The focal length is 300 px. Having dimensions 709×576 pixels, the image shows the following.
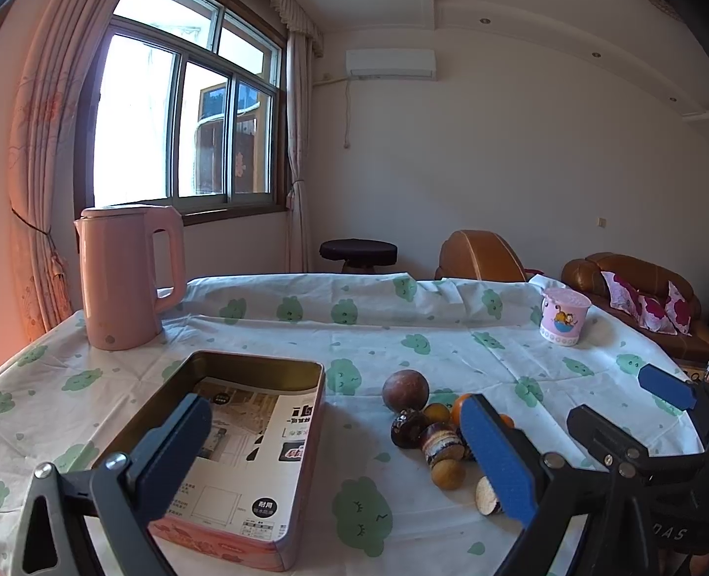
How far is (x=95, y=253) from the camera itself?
313mm

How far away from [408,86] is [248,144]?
147.6 cm

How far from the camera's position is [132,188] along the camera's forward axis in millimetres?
1055

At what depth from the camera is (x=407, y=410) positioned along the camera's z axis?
0.252 meters

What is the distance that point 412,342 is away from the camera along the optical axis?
450 mm

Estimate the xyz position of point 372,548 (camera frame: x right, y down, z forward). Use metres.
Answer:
(0.015, 0.171, 0.144)

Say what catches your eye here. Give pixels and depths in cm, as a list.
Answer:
- pink open tin box (240, 447): 22.5 cm
- pink kettle (126, 277): 35.1 cm

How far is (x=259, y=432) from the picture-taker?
9.75 inches

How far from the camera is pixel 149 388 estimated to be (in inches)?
11.04

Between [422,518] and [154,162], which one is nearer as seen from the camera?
[422,518]

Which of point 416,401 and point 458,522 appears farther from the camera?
point 416,401

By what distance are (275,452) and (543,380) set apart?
351 millimetres

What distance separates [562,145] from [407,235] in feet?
5.788

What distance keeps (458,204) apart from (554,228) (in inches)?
37.25

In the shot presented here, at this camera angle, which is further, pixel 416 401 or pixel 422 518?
pixel 416 401

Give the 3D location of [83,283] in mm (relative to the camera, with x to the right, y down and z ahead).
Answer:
(-408, -17, 318)

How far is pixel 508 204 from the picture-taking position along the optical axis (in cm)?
231.6

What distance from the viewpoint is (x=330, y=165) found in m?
2.553
